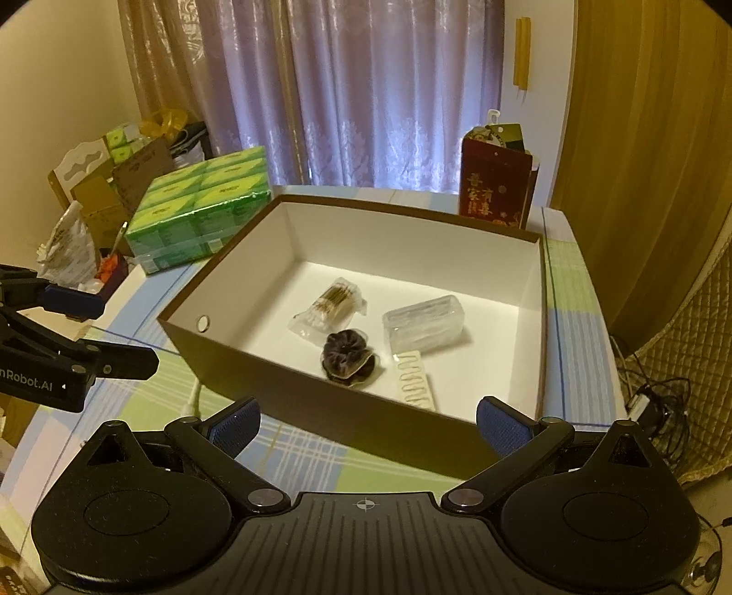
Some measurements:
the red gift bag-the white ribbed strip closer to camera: the white ribbed strip
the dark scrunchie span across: 56 millimeters
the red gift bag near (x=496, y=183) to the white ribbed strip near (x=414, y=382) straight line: 308 millimeters
